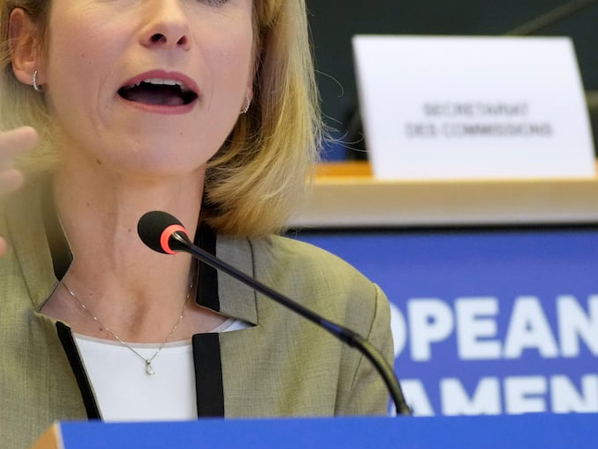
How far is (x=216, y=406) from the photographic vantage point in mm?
2816

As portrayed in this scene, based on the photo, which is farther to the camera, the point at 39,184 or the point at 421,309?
the point at 421,309

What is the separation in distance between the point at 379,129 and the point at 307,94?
1.22m

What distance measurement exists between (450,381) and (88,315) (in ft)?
5.00

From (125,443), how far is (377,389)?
1499 mm

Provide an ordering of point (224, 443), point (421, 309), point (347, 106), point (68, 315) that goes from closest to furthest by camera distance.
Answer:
point (224, 443) < point (68, 315) < point (421, 309) < point (347, 106)

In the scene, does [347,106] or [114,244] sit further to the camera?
[347,106]

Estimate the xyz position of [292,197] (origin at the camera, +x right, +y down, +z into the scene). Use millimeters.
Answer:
(-6, -28, 3240)

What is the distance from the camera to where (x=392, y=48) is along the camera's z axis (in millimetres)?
4677

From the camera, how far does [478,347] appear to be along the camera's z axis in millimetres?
4463

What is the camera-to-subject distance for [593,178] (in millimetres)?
4562

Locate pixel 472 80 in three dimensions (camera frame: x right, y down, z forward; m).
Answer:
(0.26, -0.22, 4.68)

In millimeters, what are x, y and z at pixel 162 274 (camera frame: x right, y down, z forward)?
(-133, 48, 2997)

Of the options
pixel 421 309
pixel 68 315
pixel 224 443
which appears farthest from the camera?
pixel 421 309

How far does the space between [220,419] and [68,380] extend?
118cm

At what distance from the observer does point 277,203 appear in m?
3.17

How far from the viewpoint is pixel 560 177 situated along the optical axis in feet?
15.1

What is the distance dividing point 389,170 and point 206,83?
1619 millimetres

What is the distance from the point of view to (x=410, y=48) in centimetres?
470

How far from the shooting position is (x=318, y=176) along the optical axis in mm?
4430

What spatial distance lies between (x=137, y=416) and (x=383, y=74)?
1.87 metres

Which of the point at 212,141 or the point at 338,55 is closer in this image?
the point at 212,141

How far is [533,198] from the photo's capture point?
15.0ft
